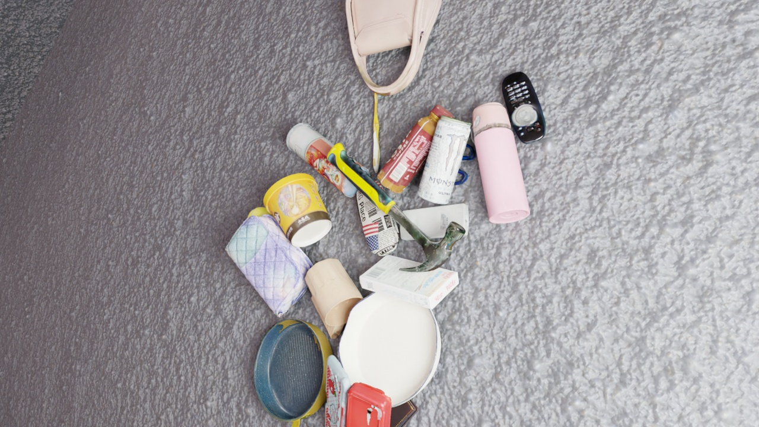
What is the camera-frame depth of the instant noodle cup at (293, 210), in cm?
112.8
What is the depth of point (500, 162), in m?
0.872
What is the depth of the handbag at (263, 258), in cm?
114.5
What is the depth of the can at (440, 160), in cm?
94.3
